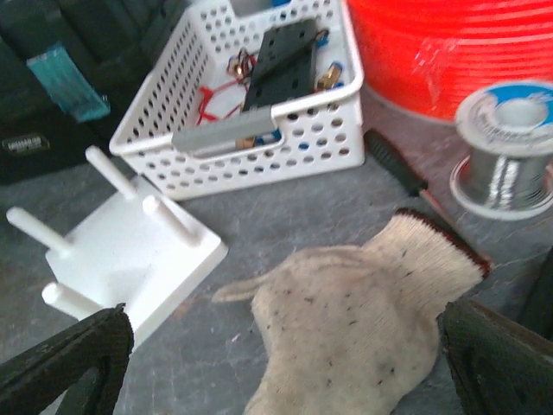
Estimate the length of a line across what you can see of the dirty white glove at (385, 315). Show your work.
Physical span ≈ 13.1 cm
Opposite edges: (267, 363), (483, 276)
Span in pixels = √((483 − 267)² + (363 − 276)²) = 233 px
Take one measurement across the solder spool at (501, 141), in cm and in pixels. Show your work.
Physical span ≈ 8.6 cm
Opposite edges: (501, 83), (501, 220)
Span in pixels = 220 − 83 = 137 px
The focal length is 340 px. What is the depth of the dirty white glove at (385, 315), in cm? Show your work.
Depth = focal length × physical span / span in pixels = 340 × 13.1 / 233 = 19.1 cm
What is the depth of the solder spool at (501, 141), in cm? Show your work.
Depth = focal length × physical span / span in pixels = 340 × 8.6 / 137 = 21.3 cm
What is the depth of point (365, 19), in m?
0.280
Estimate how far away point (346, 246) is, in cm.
23.5
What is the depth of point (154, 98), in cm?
33.7
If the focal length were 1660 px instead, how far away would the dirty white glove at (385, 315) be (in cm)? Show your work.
Depth = focal length × physical span / span in pixels = 1660 × 13.1 / 233 = 93.3 cm
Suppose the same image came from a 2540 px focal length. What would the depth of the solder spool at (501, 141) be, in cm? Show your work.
Depth = focal length × physical span / span in pixels = 2540 × 8.6 / 137 = 159.4 cm
